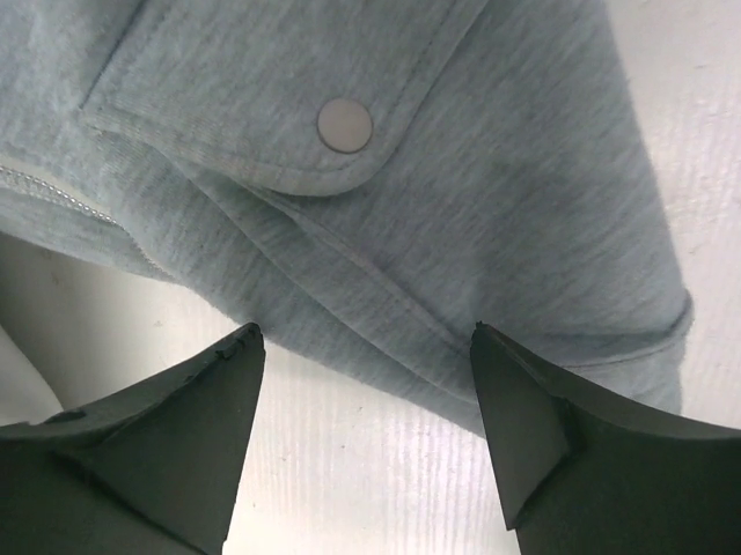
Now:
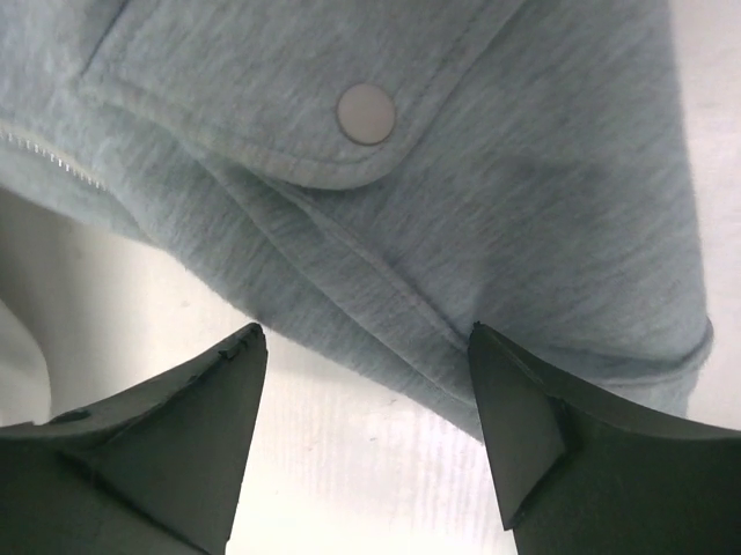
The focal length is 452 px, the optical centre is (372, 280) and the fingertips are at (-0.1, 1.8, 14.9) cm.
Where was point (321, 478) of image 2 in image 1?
[296, 487]
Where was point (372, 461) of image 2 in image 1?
[343, 469]
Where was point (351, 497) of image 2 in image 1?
[326, 506]
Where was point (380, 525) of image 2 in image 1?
[355, 533]
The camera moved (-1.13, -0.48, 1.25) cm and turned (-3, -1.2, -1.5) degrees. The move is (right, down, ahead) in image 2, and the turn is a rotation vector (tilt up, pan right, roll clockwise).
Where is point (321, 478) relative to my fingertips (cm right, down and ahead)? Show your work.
In image 1: (296, 487)
Lens distortion: small
With the camera's turn undone = (296, 487) rotated by (3, 1.2, 1.5) degrees = (302, 457)
Disparity in y = 457 - 478 = -21 px
Pixels from centre = 457 - 280 = 177 px
Depth = (focal length * move down - pixels from centre * move ahead) / disparity = (452 * (-0.48) - 177 * 1.25) / (-21) = (-216.96 - 221.25) / (-21) = -438.21 / (-21) = 20.9 cm
Right of the camera = (x - centre x) * depth / focal length = (321 - 372) * 20.9 / 452 = -2.4 cm
Down from the camera = (y - centre y) * depth / focal length = (478 - 280) * 20.9 / 452 = 9.2 cm
Offset = (right, down, depth) - fingertips = (-2.4, 9.2, 20.9) - (-0.1, 1.8, 14.9) = (-2.3, 7.4, 6.0) cm
If I closed now, would that point be between the fingertips? no
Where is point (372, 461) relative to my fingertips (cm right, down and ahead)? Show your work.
In image 1: (343, 469)
Lens distortion: small
With the camera's turn undone = (343, 469) rotated by (3, 1.2, 1.5) degrees = (348, 441)
Disparity in x = 348 - 372 = -24 px
Pixels from centre = 348 - 372 = -24 px
Depth = (focal length * move right - pixels from centre * move ahead) / disparity = (452 * (-1.13) - (-24) * 1.25) / (-24) = (-510.76 - (-30)) / (-24) = -480.76 / (-24) = 20.0 cm
Right of the camera = (x - centre x) * depth / focal length = (372 - 372) * 20.0 / 452 = 0.0 cm
Down from the camera = (y - centre y) * depth / focal length = (461 - 280) * 20.0 / 452 = 8.0 cm
Offset = (right, down, depth) - fingertips = (0.0, 8.0, 20.0) - (-0.1, 1.8, 14.9) = (0.1, 6.2, 5.1) cm
If I closed now, would that point be between the fingertips? no
